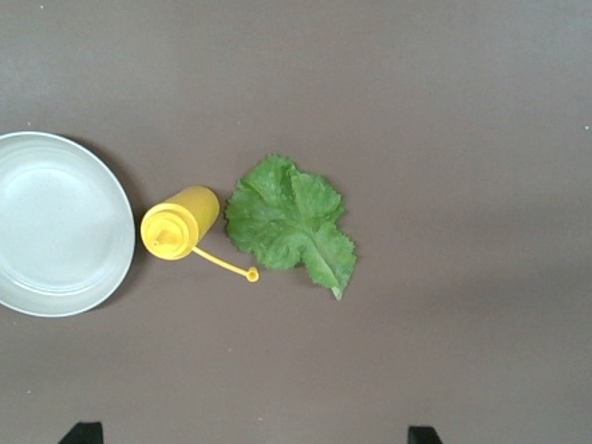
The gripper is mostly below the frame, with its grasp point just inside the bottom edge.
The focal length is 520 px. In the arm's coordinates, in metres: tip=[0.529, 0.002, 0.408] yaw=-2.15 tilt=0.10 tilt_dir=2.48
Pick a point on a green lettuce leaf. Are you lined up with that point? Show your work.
Green lettuce leaf: at (283, 209)
Spot straight below the gripper: (283, 224)
Error right in the picture ≈ 0.001 m
Error up in the picture ≈ 0.015 m
Picture right, in the arm's axes = (cos(yaw), sin(yaw)) = (cos(-2.15), sin(-2.15)) = (-0.547, -0.837)
Picture up, in the arm's axes = (-sin(yaw), cos(yaw)) = (0.837, -0.547)
Move = error right × picture right + error up × picture up = 0.001 × (-0.547, -0.837) + 0.015 × (0.837, -0.547) = (0.012, -0.009) m
Target = tip + move = (0.529, 0.002) + (0.012, -0.009) = (0.541, -0.007) m
Length of the move = √(0.012² + (-0.009)²) = 0.015 m
Lined up (within 0.02 m)? 0.015 < 0.02, so yes
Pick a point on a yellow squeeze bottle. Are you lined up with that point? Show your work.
Yellow squeeze bottle: at (173, 227)
Spot straight below the gripper: (283, 224)
Error right in the picture ≈ -0.084 m
Error up in the picture ≈ 0.022 m
Picture right, in the arm's axes = (cos(yaw), sin(yaw)) = (cos(-2.15), sin(-2.15)) = (-0.547, -0.837)
Picture up, in the arm's axes = (-sin(yaw), cos(yaw)) = (0.837, -0.547)
Move = error right × picture right + error up × picture up = -0.084 × (-0.547, -0.837) + 0.022 × (0.837, -0.547) = (0.064, 0.058) m
Target = tip + move = (0.529, 0.002) + (0.064, 0.058) = (0.593, 0.060) m
Length of the move = √(0.064² + 0.058²) = 0.086 m
Lined up (within 0.02 m)? 0.086 ≥ 0.02, so no
